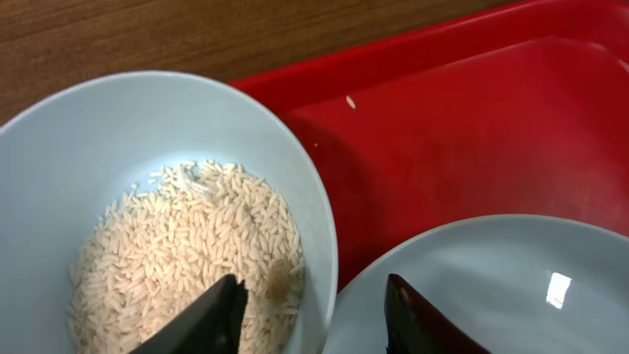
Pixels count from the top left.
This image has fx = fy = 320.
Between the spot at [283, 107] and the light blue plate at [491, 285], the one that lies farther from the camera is the spot at [283, 107].
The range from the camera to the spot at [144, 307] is 12 cm.
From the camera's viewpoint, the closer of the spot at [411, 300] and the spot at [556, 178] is the spot at [411, 300].
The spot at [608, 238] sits 12 cm from the camera.
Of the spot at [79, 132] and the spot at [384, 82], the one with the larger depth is the spot at [384, 82].
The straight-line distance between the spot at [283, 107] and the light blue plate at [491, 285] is 12 cm.
